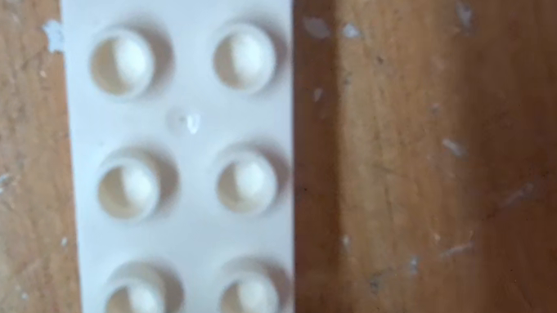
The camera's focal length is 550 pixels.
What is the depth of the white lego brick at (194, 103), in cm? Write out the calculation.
Actual size ≈ 3.2 cm
Edges: (69, 110), (291, 99)
Size in the image = sqrt((291 - 69)^2 + (110 - 99)^2) = 222 px
Depth = focal length * actual size / size in the image = 550 * 3.2 / 222 = 7.9 cm
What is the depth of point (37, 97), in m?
0.10
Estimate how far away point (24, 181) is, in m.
0.10
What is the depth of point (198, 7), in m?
0.08
